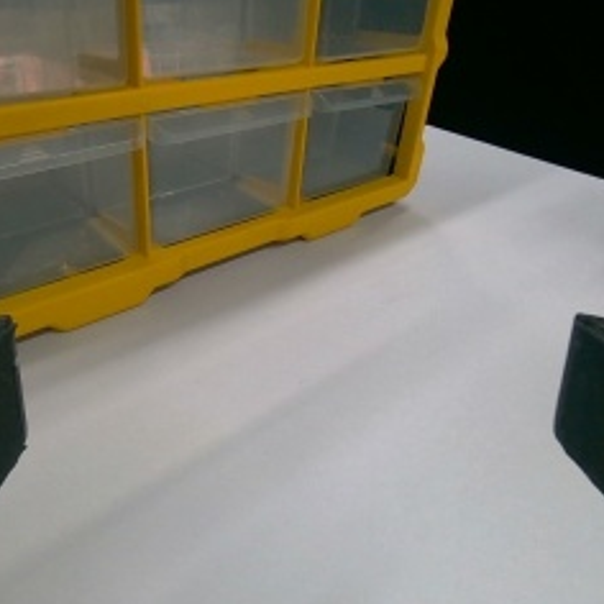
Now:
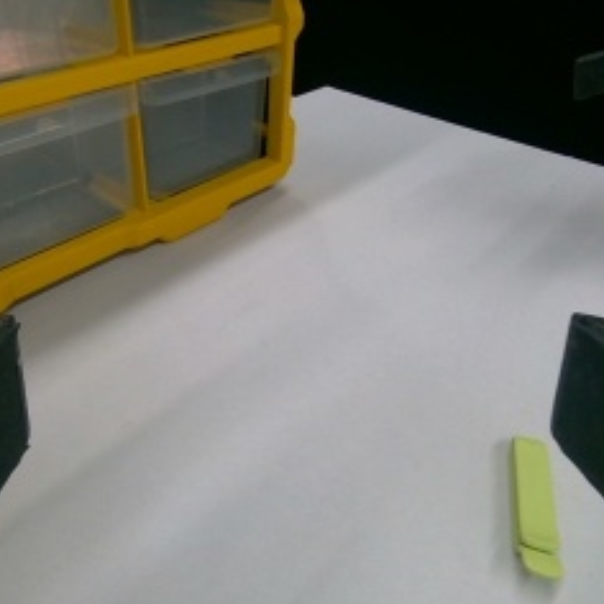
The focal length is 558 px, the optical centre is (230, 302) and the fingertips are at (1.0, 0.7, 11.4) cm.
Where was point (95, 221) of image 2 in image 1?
[254, 212]
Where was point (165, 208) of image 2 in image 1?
[309, 209]
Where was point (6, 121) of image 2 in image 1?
[210, 109]
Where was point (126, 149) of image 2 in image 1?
[289, 151]
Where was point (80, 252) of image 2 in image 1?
[240, 237]
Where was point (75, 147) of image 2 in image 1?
[234, 148]
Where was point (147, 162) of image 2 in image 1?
[304, 164]
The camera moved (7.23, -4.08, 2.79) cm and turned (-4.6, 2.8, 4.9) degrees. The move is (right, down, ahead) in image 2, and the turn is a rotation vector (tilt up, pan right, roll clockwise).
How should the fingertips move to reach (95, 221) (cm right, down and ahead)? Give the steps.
Same point in image 1: (254, 212)
Lens distortion: small
With the camera's turn undone = (254, 212) rotated by (4.6, -2.8, -4.9) degrees = (217, 165)
Parallax in x = 217 − 95 = 122 px
Pixels from centre = 217 − 230 = -13 px
Depth = (focal length × move right − pixels from centre × move ahead) ÷ parallax = (558 × 7.23 − (-13) × 2.79) ÷ 122 = (4034.34 − (-36.27)) ÷ 122 = 4070.61 ÷ 122 = 33.4 cm
Right of the camera = (x − centre x) × depth ÷ focal length = (95 − 230) × 33.4 ÷ 558 = -8.1 cm
Down from the camera = (y − centre y) × depth ÷ focal length = (221 − 302) × 33.4 ÷ 558 = -4.8 cm
From the fingertips = (right, down, depth) − fingertips = (-8.1, -4.8, 33.4) − (1.0, 0.7, 11.4) = (-9.1, -5.5, 22.0) cm
If I closed now, would that point be between the fingertips? no
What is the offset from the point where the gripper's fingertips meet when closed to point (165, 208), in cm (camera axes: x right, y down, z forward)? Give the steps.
Same point in image 1: (309, 209)
Lens distortion: small
With the camera's turn undone = (309, 209) rotated by (4.6, -2.8, -4.9) degrees = (272, 158)
Parallax in x = 272 − 165 = 107 px
Pixels from centre = 272 − 230 = 42 px
Depth = (focal length × move right − pixels from centre × move ahead) ÷ parallax = (558 × 7.23 − 42 × 2.79) ÷ 107 = (4034.34 − 117.18) ÷ 107 = 3917.16 ÷ 107 = 36.6 cm
Right of the camera = (x − centre x) × depth ÷ focal length = (165 − 230) × 36.6 ÷ 558 = -4.3 cm
Down from the camera = (y − centre y) × depth ÷ focal length = (208 − 302) × 36.6 ÷ 558 = -6.2 cm
From the fingertips = (right, down, depth) − fingertips = (-4.3, -6.2, 36.6) − (1.0, 0.7, 11.4) = (-5.3, -6.9, 25.2) cm
If I closed now, would that point be between the fingertips? no
